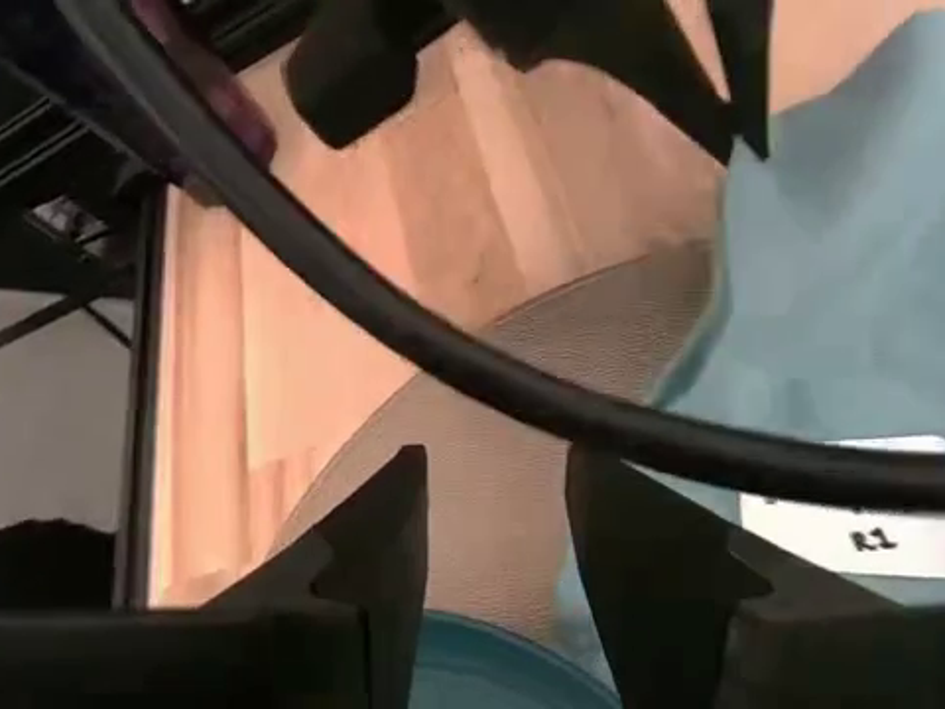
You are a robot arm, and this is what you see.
The fingertips would draw even with the cloth near (879, 333) after a forward move of 2.9 inches.
Relative to the jaws, the side-to-side position of the cloth near (879, 333) is 4.5 inches to the right.
